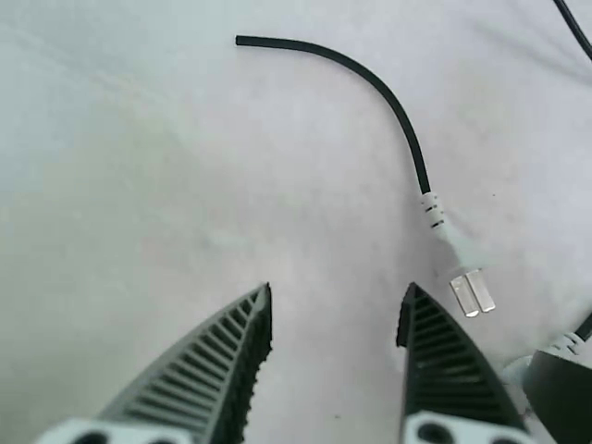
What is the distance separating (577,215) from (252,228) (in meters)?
0.143

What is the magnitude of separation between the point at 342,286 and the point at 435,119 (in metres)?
0.087

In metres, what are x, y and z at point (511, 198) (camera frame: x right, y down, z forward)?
(0.095, -0.011, 0.185)

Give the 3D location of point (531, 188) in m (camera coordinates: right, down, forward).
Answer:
(0.104, -0.016, 0.186)

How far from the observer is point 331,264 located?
0.181 metres

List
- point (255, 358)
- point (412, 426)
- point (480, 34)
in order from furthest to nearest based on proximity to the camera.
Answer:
point (480, 34), point (255, 358), point (412, 426)

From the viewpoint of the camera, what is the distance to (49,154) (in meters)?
0.189

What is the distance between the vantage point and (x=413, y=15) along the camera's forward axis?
0.199 metres

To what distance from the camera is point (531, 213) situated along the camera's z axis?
184 millimetres

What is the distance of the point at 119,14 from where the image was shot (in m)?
0.200

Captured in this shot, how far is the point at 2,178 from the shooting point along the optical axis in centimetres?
18.8

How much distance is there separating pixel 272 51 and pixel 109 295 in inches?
5.21

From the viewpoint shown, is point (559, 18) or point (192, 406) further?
point (559, 18)

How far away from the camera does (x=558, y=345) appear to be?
175 mm

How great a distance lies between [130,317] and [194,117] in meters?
0.093

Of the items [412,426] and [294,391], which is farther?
[294,391]

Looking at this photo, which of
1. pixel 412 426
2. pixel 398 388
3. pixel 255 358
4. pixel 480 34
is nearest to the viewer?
pixel 412 426

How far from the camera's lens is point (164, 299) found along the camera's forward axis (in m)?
0.179

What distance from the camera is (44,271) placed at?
0.596 feet

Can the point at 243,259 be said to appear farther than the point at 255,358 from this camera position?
Yes

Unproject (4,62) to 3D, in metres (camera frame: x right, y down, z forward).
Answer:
(-0.138, -0.076, 0.197)

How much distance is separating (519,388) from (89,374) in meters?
0.178

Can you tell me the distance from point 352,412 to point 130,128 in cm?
15.7
